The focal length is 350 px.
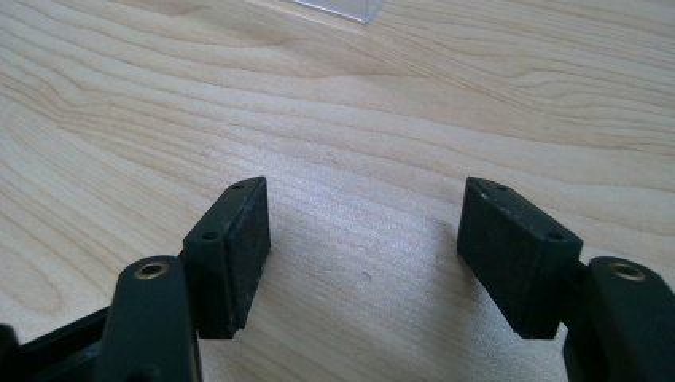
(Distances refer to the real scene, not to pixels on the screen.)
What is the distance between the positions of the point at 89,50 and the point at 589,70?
0.726 feet

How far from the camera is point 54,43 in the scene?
0.155 m

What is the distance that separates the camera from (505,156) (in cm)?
12.8

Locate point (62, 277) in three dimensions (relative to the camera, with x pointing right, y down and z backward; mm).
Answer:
(-83, 26, -104)

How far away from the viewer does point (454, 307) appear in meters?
0.100

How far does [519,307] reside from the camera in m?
0.070

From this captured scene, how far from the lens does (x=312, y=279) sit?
0.104m

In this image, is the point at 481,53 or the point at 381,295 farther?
the point at 481,53

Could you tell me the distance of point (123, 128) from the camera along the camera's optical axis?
132 millimetres

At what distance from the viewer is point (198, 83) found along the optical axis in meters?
0.143

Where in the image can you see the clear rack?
(343, 7)

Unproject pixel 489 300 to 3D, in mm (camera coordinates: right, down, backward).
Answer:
(45, 32, -102)

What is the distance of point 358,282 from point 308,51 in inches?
4.07

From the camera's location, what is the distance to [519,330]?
0.232ft

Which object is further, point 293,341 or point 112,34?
point 112,34

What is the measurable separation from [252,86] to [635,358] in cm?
13.9

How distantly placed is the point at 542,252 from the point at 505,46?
0.126 m

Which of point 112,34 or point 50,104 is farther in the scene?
point 112,34
